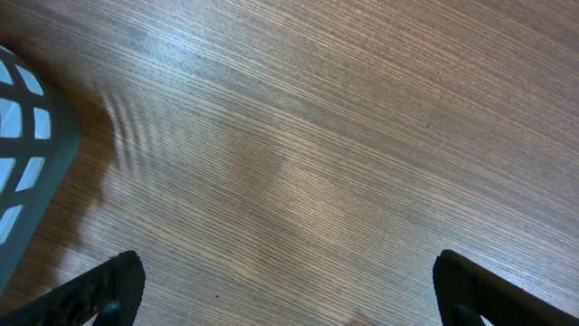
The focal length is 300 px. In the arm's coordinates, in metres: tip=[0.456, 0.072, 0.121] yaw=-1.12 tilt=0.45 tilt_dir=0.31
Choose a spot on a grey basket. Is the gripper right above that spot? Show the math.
Grey basket: at (39, 121)
Spot straight below the gripper: (278, 206)
Gap right in the picture: about -0.136 m
Gap up in the picture: about 0.056 m
Picture right, in the arm's axes = (cos(yaw), sin(yaw)) = (cos(-1.12), sin(-1.12)) = (0.436, -0.900)
Picture up, in the arm's axes = (-sin(yaw), cos(yaw)) = (0.900, 0.436)
Move = gap right * picture right + gap up * picture up = -0.136 * (0.436, -0.900) + 0.056 * (0.900, 0.436) = (-0.009, 0.147) m
Target = tip + move = (0.456, 0.072) + (-0.009, 0.147) = (0.447, 0.219) m
Distance to move = sqrt((-0.009)^2 + 0.147^2) = 0.147 m
Lined up (within 0.02 m)? 0.147 >= 0.02, so no
